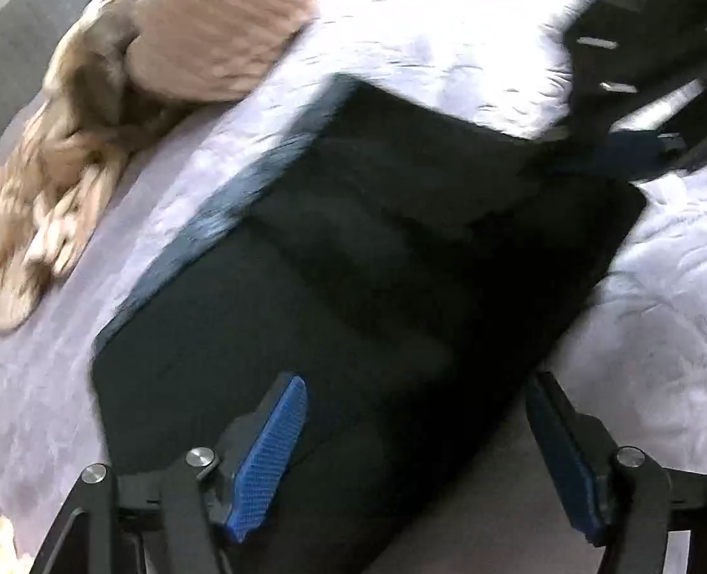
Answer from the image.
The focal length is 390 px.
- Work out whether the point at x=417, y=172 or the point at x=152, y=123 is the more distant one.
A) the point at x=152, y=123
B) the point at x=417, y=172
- A) the point at x=152, y=123
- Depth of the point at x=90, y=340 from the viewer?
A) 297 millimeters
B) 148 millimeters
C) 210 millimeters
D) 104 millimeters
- A) 297 millimeters
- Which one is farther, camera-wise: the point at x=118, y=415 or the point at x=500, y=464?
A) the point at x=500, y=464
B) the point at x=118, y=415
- B) the point at x=118, y=415
